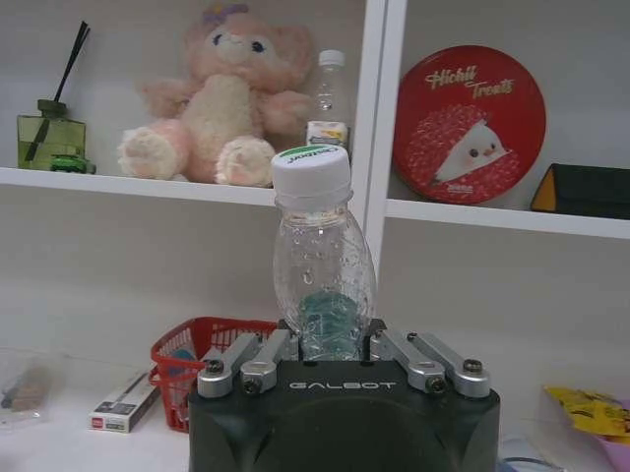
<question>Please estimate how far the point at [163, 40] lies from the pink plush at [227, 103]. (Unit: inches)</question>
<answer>Estimated: 9.0 in.</answer>
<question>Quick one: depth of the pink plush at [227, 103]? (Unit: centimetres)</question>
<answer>I'd estimate 52.2 cm.</answer>
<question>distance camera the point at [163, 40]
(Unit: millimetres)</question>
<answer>It's roughly 636 mm from the lens.</answer>
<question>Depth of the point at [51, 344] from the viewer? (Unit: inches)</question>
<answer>Its depth is about 28.6 in.</answer>
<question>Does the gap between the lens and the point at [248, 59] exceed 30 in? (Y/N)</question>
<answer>N</answer>
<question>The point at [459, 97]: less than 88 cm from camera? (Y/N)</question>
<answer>Y</answer>
